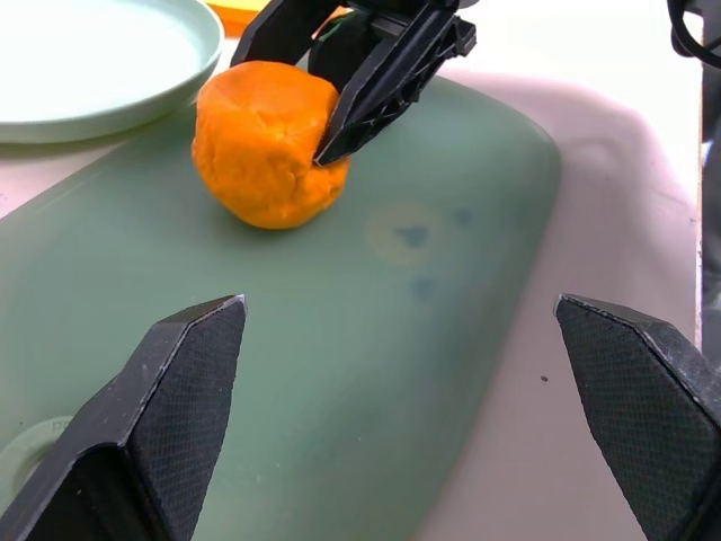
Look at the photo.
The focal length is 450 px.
<question>How far back from the lens is point (480, 423)? Answer in a sentence.</question>
<answer>Point (480, 423) appears at a camera distance of 15.5 cm.</answer>
<question>For this photo, is point (283, 193) or point (612, 114) closer to the camera? Answer in a sentence.</question>
<answer>Of point (283, 193) and point (612, 114), the camera is closer to point (283, 193).</answer>
<question>Which of point (625, 245) or point (517, 335) is the shorter distance from the camera? Answer in a sentence.</question>
<answer>Of point (625, 245) and point (517, 335), the camera is closer to point (517, 335).</answer>
<question>what depth is point (325, 59) at
Answer in a sentence.</question>
<answer>From where the picture was taken, point (325, 59) is about 22.2 cm away.</answer>
<question>More than 10 cm between the camera and point (397, 366)? Yes or no?</question>
<answer>Yes.</answer>
<question>Work out how far point (612, 114) is from point (397, 366). Tell me briefly.</question>
<answer>Straight-line distance, point (612, 114) to point (397, 366): 27.2 cm.</answer>
